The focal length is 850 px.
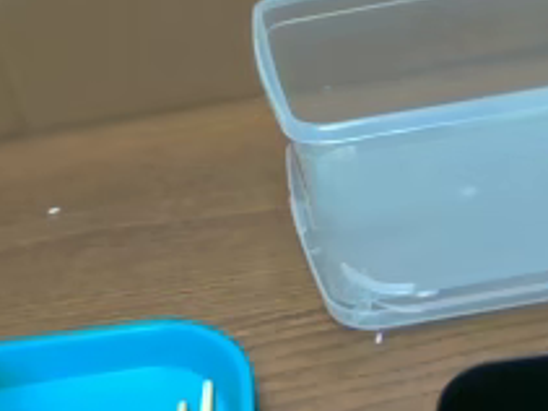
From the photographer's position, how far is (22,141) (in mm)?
629

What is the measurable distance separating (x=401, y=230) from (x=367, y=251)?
1.8 cm

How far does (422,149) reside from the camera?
0.345 metres

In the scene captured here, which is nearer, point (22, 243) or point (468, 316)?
point (468, 316)

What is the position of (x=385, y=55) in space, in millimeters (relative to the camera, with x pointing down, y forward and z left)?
(-89, 496, -65)

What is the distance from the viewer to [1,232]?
0.516 meters

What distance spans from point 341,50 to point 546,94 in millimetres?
173

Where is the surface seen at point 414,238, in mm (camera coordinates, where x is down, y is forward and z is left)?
(13, 373, -60)

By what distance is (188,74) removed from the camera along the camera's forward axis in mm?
622

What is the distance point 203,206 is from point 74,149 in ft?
0.485

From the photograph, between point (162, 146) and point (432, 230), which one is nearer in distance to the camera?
point (432, 230)

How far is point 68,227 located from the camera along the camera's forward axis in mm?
510

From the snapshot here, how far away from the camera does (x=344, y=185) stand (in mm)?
350

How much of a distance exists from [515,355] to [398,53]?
0.203 m

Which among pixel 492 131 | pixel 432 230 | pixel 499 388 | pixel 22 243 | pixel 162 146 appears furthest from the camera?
pixel 162 146

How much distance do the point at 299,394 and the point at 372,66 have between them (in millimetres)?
216

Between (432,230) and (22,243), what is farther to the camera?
(22,243)

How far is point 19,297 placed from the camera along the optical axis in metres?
0.454

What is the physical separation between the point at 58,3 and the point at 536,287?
14.93 inches

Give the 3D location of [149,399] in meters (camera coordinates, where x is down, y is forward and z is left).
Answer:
(0.082, 0.366, 0.054)

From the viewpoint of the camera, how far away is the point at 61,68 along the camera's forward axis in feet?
2.005

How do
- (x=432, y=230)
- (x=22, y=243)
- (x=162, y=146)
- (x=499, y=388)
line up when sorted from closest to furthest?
(x=499, y=388), (x=432, y=230), (x=22, y=243), (x=162, y=146)

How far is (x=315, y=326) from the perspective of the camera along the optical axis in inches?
15.66
